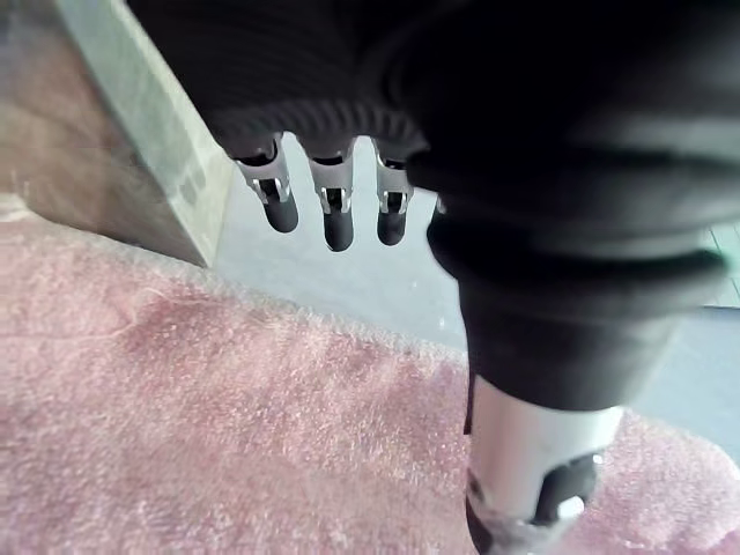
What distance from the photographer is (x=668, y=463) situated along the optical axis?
16.7 centimetres

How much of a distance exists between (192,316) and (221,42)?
0.454 feet

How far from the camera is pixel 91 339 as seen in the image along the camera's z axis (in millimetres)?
158

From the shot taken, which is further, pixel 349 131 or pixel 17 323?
pixel 17 323

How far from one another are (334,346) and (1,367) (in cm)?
14.2

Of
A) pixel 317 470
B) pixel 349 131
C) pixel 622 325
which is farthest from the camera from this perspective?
pixel 317 470

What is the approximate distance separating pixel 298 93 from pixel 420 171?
0.095 ft

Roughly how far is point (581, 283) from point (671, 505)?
181 millimetres

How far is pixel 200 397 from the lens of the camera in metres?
0.15

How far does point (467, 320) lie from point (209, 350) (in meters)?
0.14

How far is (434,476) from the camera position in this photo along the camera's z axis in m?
0.16

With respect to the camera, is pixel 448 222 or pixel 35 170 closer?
pixel 448 222

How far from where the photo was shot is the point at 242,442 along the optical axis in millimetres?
149

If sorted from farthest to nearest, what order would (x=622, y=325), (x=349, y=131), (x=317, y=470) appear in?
(x=317, y=470)
(x=349, y=131)
(x=622, y=325)

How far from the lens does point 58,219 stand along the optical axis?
183mm

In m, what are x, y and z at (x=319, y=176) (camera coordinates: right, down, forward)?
(-0.024, -0.045, 0.139)

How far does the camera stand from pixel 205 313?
0.561 feet

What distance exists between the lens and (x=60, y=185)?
0.16m

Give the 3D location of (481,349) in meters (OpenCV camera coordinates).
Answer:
(0.020, 0.012, 0.067)

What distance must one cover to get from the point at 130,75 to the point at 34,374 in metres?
0.13

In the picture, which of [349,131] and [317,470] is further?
[317,470]

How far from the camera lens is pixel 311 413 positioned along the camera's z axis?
16.1cm

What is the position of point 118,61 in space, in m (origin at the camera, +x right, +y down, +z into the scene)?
(-0.084, -0.073, 0.112)
